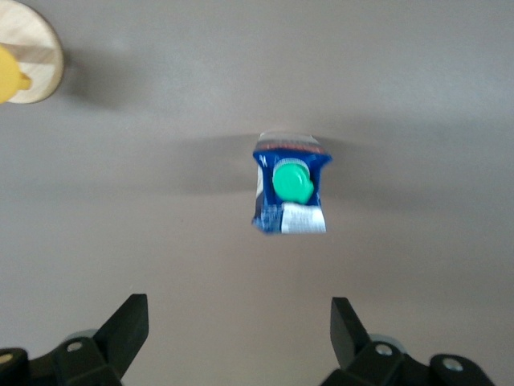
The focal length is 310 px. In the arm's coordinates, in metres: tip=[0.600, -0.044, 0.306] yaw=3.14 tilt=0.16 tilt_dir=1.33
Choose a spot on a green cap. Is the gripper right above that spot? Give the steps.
Green cap: pixel (293, 185)
Spot straight below the gripper: (260, 186)
Error right in the image ~ 0.036 m
Error up in the image ~ 0.045 m
Image right, in the arm's axes = (cos(yaw), sin(yaw)) = (cos(3.14), sin(3.14)) = (-1.000, 0.002)
Image up, in the arm's axes = (-sin(yaw), cos(yaw)) = (-0.002, -1.000)
Move = error right * image right + error up * image up = 0.036 * (-1.000, 0.002) + 0.045 * (-0.002, -1.000) = (-0.036, -0.045) m
New position = tip + move = (0.600, -0.044) + (-0.036, -0.045) = (0.564, -0.089) m
Distance to move = sqrt((-0.036)**2 + (-0.045)**2) = 0.058 m
Lined up (within 0.02 m)? 0.058 >= 0.02, so no
